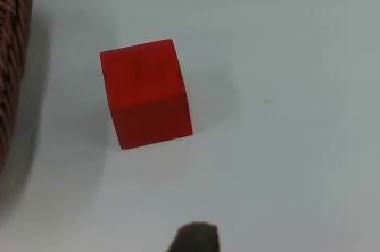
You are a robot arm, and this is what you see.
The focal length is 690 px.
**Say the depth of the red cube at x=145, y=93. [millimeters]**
433 mm

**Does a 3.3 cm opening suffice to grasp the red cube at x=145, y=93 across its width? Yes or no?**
no

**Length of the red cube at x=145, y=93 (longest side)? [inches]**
2.7 in

